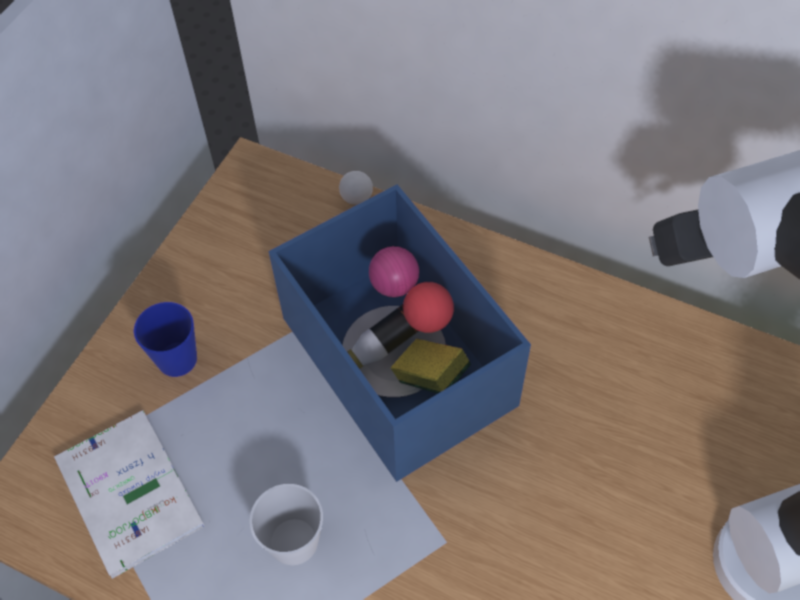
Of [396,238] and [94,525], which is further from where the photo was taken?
[396,238]

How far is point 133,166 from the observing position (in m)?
1.525

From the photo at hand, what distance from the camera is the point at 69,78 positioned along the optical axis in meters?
1.305

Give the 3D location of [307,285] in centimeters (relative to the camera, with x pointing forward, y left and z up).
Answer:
(140.2, 13.0, 2.0)

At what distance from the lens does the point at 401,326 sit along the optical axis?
53.25 inches

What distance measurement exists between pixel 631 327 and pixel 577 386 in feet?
0.417

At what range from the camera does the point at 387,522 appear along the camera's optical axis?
4.198 feet

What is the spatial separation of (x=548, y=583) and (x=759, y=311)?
1.782 ft

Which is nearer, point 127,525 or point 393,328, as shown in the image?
point 127,525

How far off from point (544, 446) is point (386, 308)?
11.61 inches

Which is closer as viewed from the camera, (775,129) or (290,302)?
(775,129)

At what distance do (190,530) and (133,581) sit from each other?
0.298ft

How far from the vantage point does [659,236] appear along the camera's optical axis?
1131 millimetres

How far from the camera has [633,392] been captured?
4.504 feet

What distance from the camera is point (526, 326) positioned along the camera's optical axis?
143.1 centimetres

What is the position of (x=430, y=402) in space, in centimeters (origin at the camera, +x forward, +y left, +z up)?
(118.1, -3.6, -12.1)

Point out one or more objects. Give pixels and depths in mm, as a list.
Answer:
- sponge (430, 366): 1318 mm

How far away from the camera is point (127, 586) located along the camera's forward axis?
4.073 ft
